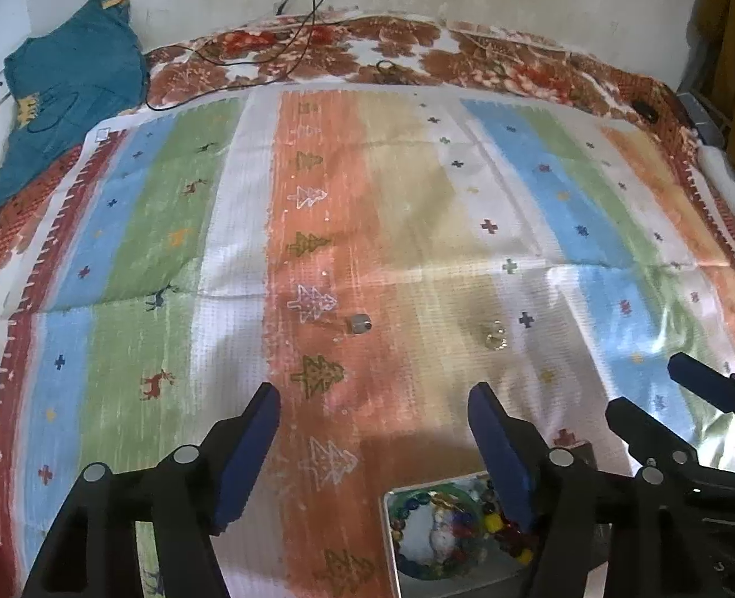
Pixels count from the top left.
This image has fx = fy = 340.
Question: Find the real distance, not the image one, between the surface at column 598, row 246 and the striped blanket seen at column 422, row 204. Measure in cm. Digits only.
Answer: 22.5

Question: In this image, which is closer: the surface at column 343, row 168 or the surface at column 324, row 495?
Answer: surface at column 324, row 495

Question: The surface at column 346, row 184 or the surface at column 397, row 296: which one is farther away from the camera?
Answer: surface at column 346, row 184

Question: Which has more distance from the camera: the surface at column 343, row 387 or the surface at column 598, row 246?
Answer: surface at column 598, row 246

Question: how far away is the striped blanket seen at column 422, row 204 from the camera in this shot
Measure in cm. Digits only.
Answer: 35.3

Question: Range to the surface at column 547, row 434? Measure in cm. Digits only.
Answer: 23.1

